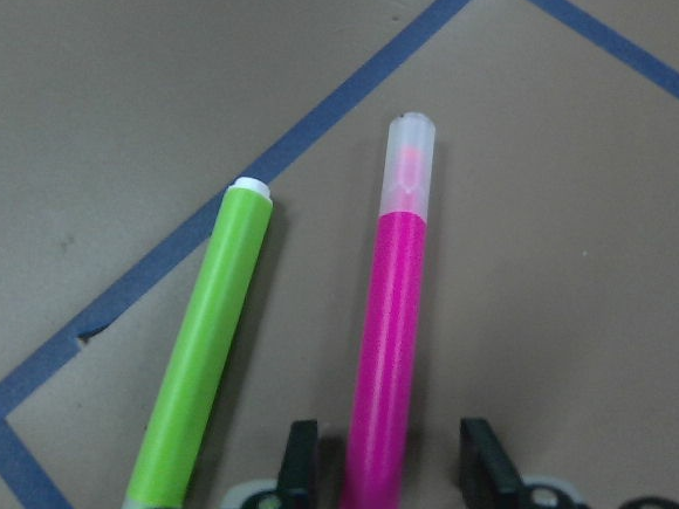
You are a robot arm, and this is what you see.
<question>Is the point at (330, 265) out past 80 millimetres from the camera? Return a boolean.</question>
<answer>True</answer>
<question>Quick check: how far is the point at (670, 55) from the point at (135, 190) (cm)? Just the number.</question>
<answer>19.9</answer>
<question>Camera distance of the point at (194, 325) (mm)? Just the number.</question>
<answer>158</answer>
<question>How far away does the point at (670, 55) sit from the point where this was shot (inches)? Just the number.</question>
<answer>7.8</answer>
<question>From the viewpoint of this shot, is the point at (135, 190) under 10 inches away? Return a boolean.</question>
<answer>True</answer>
